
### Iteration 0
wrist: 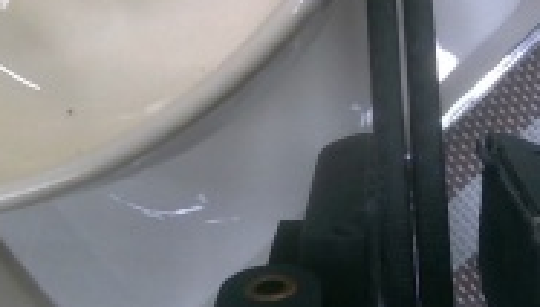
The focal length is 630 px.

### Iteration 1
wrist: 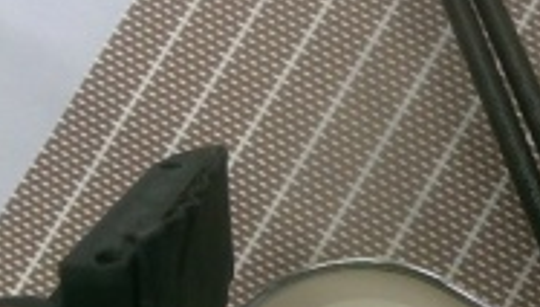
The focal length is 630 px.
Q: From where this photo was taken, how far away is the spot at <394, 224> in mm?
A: 127 millimetres
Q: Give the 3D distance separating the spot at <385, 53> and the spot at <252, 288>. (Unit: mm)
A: 56 millimetres
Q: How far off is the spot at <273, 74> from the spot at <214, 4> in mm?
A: 20 millimetres
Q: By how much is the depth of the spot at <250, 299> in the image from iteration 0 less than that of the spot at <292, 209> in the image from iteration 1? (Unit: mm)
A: 64 millimetres
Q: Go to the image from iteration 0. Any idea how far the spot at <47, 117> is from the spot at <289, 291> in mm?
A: 79 millimetres
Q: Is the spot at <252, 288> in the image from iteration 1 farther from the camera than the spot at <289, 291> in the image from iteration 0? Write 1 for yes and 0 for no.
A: 1
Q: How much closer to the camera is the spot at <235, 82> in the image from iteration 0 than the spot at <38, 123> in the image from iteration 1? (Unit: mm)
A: 76 millimetres
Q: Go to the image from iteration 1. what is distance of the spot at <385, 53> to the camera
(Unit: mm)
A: 131 millimetres
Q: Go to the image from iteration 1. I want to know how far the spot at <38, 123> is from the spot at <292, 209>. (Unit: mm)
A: 60 millimetres
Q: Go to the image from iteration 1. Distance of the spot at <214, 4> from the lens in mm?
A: 141 millimetres
